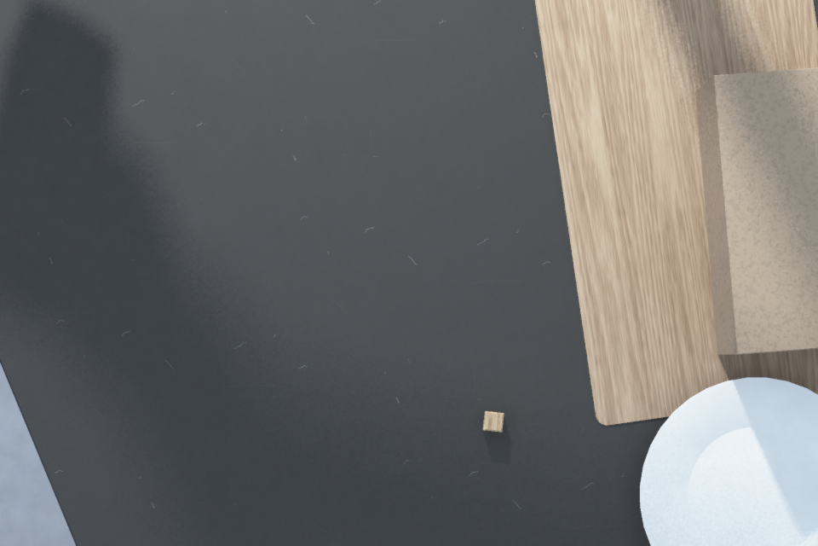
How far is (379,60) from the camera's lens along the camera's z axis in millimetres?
1533

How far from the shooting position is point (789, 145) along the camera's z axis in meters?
1.44

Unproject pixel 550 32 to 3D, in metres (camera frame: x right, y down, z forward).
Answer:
(0.135, -0.230, 1.533)

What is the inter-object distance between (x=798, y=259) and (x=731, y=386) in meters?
0.14

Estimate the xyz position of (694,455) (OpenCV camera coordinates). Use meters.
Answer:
(0.269, 0.172, 1.508)

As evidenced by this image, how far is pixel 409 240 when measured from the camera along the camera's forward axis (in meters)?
1.52

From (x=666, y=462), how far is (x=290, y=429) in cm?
35.5

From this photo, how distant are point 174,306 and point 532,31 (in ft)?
1.41

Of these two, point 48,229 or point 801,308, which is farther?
point 48,229

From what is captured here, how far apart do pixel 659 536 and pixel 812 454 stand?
0.539 ft

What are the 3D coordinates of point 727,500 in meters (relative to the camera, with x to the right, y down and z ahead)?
(0.300, 0.214, 1.508)

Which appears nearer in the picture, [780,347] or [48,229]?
[780,347]

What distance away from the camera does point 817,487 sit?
4.949ft

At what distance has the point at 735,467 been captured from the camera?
150.9 centimetres

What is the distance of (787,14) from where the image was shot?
1.53 metres

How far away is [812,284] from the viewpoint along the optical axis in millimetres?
1429

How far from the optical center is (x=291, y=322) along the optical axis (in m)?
1.52

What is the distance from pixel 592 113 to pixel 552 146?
0.05 meters

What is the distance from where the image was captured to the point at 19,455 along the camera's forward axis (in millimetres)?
2312

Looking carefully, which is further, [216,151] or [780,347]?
[216,151]

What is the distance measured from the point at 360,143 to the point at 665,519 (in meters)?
0.46
